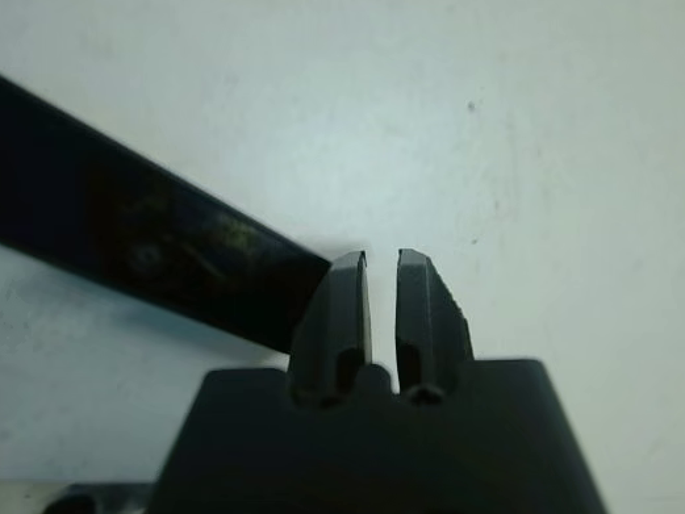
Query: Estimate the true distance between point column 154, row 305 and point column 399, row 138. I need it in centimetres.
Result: It's about 8.8 cm.
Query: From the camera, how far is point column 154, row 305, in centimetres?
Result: Maybe 10.5 cm.
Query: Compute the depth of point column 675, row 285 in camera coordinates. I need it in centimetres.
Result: The camera is 22.6 cm from point column 675, row 285.
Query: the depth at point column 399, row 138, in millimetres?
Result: About 129 mm from the camera.
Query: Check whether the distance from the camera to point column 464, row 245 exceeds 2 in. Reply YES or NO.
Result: YES.
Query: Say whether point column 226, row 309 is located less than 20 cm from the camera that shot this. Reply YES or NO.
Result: YES.
